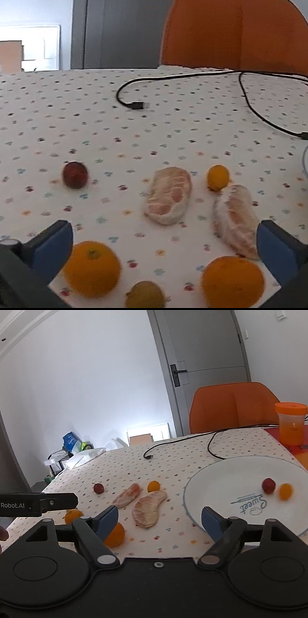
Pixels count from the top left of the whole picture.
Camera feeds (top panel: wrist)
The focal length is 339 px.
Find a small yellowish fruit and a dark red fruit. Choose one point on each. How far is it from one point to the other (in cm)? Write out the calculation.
Small yellowish fruit: pixel (144, 298), depth: about 19.7 cm
Dark red fruit: pixel (75, 175), depth: about 30.1 cm
Offset in the image plane: about 9.8 cm
Depth offset = 30.1 - 19.7 = 10.4 cm
Straight-line distance = sqrt(offset in the image plane^2 + depth offset^2) = sqrt(9.8^2 + 10.4^2) = 14.3 cm
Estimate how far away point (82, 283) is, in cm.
20.1
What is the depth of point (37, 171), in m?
0.319
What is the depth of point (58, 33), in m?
1.616
